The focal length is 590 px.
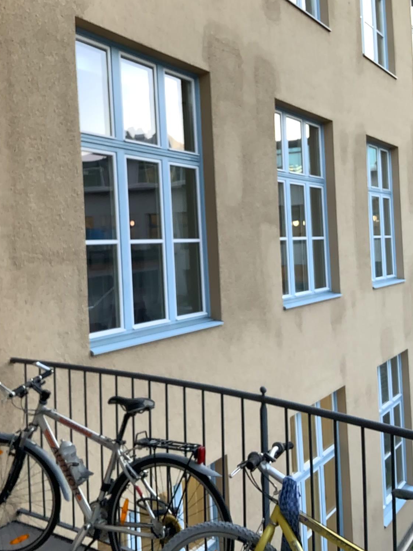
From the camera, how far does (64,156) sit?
4.20 metres

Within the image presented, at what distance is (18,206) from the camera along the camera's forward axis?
12.6ft

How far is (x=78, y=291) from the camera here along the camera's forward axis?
4.32 metres

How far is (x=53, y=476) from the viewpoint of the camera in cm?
331

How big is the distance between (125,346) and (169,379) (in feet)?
7.16

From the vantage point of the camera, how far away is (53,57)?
13.5 ft

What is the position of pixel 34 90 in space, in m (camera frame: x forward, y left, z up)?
(3.96, 1.18, 1.27)

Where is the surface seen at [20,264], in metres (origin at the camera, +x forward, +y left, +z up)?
(3.86, 1.22, 0.08)

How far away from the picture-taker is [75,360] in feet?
13.9

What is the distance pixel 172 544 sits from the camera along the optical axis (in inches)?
98.3

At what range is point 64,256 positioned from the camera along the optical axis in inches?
166

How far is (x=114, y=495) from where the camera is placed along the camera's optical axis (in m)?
3.09

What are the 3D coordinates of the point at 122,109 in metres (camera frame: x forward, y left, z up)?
(4.91, 0.71, 1.40)
